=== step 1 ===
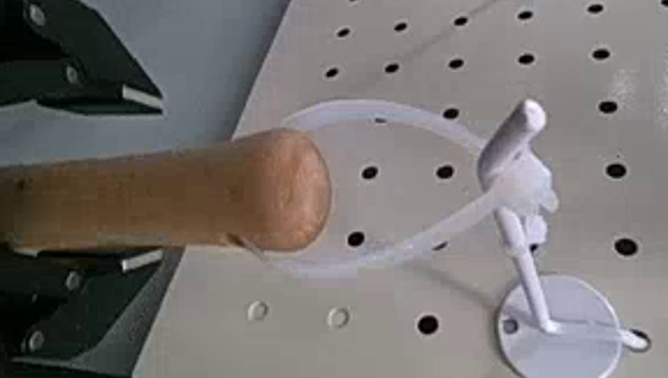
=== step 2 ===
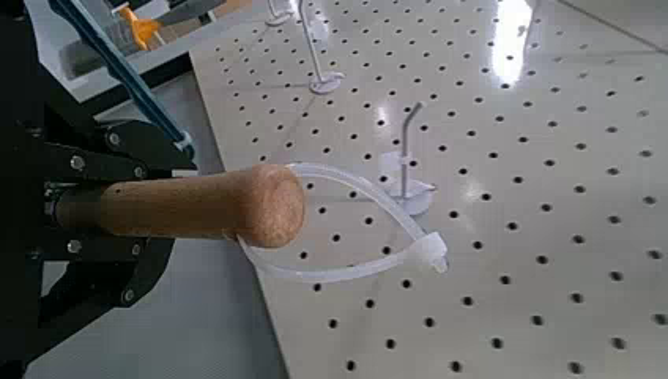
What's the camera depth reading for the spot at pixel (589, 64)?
Approximately 12.0 in.
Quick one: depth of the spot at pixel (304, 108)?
Approximately 14.1 in.
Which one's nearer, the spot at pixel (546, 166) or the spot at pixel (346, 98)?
The spot at pixel (546, 166).
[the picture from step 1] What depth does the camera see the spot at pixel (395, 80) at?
Approximately 8.6 in.
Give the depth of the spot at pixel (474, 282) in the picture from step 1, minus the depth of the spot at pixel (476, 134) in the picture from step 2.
-5.4 in.
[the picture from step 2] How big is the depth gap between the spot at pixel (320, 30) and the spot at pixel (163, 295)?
Approximately 4.8 in.
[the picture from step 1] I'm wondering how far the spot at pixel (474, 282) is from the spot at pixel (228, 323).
Approximately 3.3 in.
